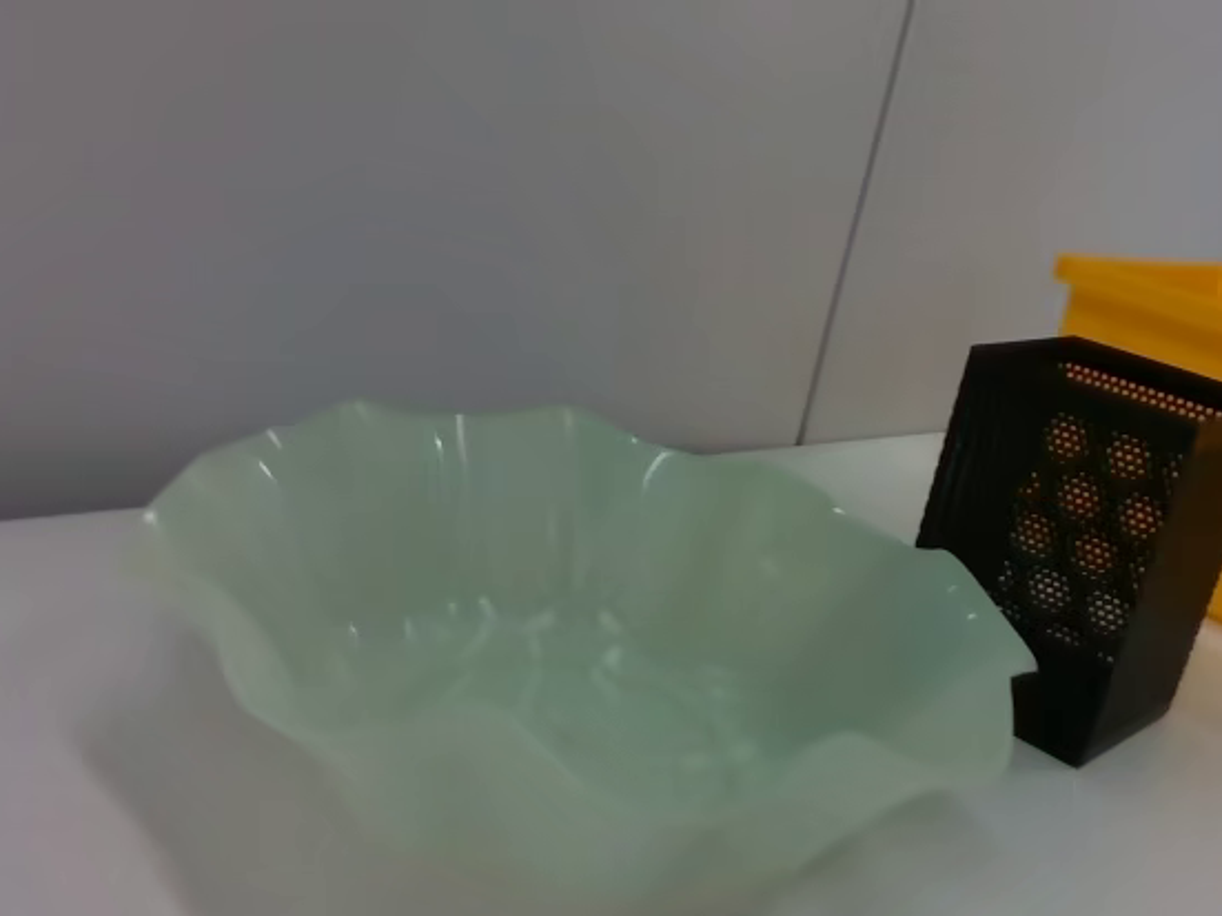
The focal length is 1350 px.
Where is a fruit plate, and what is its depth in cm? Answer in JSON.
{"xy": [586, 690], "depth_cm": 38.5}
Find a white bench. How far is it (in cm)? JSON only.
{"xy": [29, 644], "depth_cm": 35.6}
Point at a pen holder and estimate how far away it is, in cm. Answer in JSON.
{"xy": [1098, 544], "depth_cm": 38.9}
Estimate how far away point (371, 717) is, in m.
0.350
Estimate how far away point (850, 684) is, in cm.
37.9
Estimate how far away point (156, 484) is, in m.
0.456
